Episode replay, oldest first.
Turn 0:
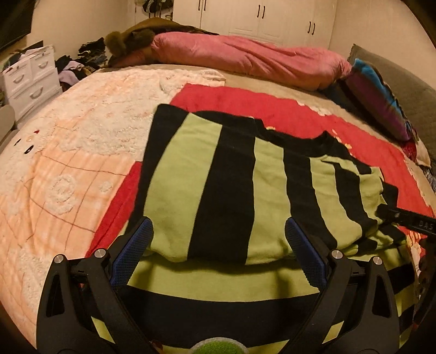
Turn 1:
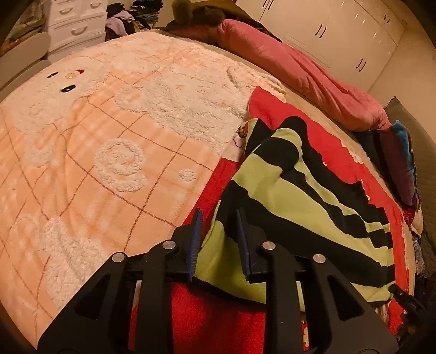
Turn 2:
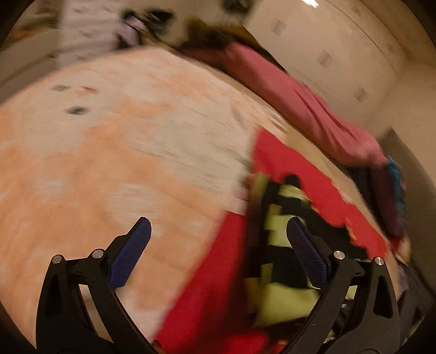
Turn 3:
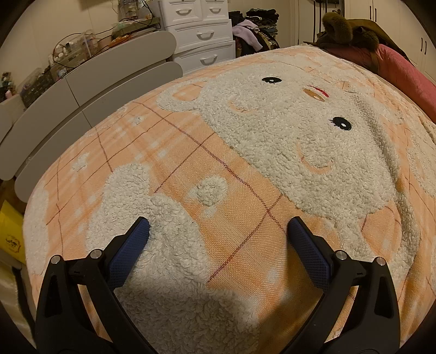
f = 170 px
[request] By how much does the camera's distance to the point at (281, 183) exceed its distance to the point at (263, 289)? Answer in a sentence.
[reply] It's 3.9cm farther away.
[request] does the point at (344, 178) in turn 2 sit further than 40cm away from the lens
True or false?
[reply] True.
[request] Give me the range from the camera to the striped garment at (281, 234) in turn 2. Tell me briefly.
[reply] 16.9cm or so.
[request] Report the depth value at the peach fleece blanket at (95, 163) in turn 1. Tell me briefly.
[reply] About 14.6cm from the camera.
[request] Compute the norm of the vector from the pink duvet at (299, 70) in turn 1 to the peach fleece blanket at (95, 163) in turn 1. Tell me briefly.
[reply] Approximately 73.1cm.
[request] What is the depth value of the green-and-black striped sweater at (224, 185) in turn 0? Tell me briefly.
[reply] Depth: 13.7cm.
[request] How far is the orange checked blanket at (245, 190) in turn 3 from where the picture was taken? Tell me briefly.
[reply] 10.9cm, roughly.
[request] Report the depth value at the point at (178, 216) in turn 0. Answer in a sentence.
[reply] Its depth is about 11.3cm.
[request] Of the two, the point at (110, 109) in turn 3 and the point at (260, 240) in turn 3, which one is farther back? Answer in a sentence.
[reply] The point at (110, 109) in turn 3 is the more distant one.
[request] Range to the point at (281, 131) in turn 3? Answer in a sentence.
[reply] The depth is 14.2cm.
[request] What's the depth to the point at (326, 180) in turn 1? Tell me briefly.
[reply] 22.9cm, roughly.
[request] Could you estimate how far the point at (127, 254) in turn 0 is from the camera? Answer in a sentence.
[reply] The camera is 7.0cm from the point at (127, 254) in turn 0.
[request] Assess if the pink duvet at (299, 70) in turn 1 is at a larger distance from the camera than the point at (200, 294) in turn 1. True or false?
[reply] True.
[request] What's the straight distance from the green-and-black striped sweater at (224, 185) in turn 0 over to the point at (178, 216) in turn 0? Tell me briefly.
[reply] Around 4.5cm.
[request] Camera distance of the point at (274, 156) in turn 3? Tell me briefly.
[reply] 12.5cm, roughly.
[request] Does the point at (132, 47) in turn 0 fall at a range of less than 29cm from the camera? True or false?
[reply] False.
